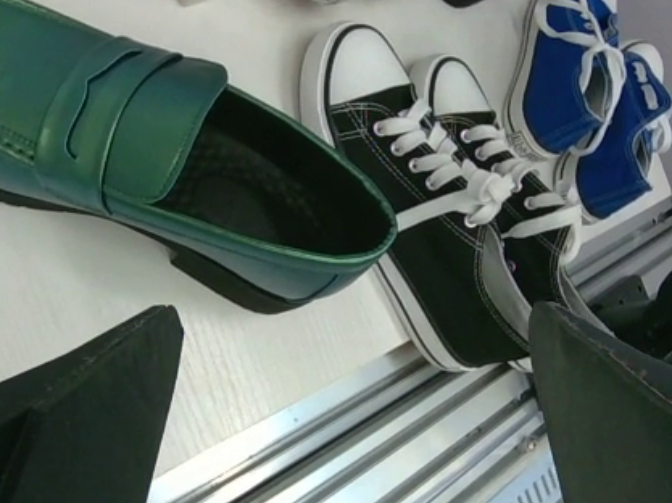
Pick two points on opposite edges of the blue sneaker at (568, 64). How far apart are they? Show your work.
True span ≈ 9.2 cm
Edges: (521, 53), (625, 78)
Span in the image = √((625 − 521)² + (78 − 53)²) = 107 px
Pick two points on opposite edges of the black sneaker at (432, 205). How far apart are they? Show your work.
True span ≈ 24.6 cm
Edges: (344, 24), (508, 360)
Span in the image = √((508 − 344)² + (360 − 24)²) = 374 px
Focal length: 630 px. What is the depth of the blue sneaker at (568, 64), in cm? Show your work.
Depth = focal length × true span ÷ span in the image = 630 × 9.2 ÷ 107 = 54.2 cm
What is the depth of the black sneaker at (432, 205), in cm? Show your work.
Depth = focal length × true span ÷ span in the image = 630 × 24.6 ÷ 374 = 41.4 cm
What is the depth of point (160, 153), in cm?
26.3
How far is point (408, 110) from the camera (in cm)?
41.6
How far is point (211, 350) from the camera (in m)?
0.356
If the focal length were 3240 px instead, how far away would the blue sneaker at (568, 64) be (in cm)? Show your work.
Depth = focal length × true span ÷ span in the image = 3240 × 9.2 ÷ 107 = 278.6 cm
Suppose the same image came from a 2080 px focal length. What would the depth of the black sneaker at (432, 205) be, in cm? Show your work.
Depth = focal length × true span ÷ span in the image = 2080 × 24.6 ÷ 374 = 136.8 cm
